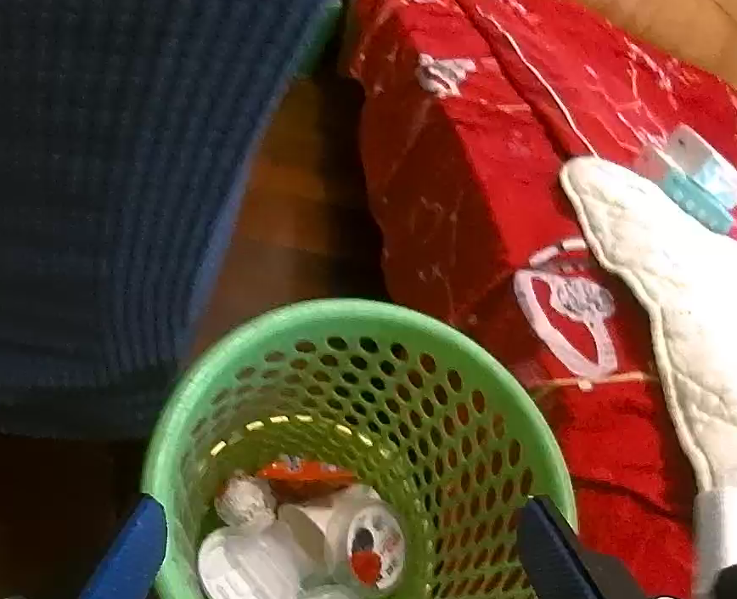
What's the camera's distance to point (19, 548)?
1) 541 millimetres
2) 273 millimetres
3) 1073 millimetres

1

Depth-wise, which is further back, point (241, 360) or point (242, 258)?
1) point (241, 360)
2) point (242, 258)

2

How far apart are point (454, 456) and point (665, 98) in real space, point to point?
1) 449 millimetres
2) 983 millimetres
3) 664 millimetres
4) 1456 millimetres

4

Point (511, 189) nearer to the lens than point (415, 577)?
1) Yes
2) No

2

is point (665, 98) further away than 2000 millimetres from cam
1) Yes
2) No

2

